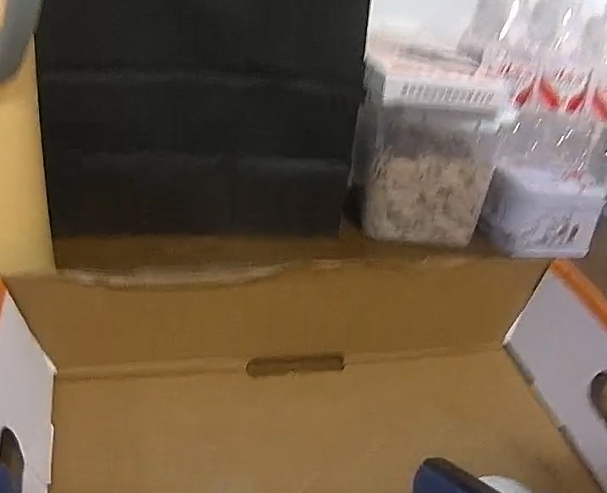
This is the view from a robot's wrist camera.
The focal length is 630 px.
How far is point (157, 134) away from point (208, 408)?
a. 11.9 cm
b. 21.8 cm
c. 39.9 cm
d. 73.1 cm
b

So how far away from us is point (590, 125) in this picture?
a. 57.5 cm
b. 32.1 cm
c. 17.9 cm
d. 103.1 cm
a

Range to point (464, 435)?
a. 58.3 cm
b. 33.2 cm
b

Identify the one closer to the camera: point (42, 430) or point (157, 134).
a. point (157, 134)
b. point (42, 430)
b

